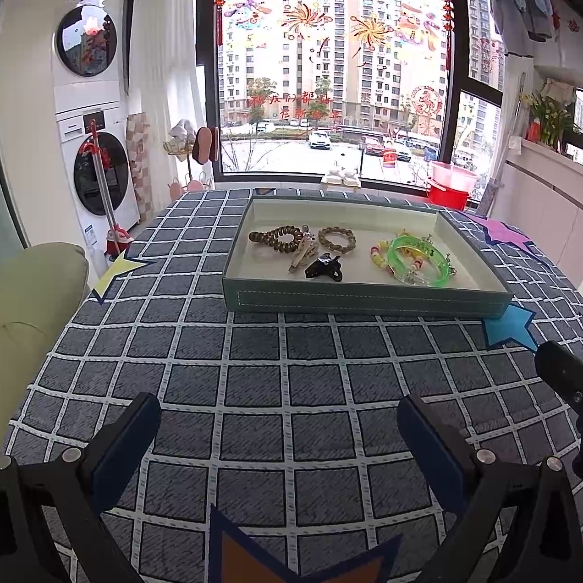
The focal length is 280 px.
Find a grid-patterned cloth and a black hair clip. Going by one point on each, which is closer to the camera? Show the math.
Grid-patterned cloth: pixel (280, 431), depth ≈ 16.3 cm
Black hair clip: pixel (326, 266), depth ≈ 26.9 cm
Compare the depths: 16.3 < 26.9
Closer: grid-patterned cloth
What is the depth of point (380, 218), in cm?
37.6
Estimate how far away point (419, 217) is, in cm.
37.1
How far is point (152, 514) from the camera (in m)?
0.118
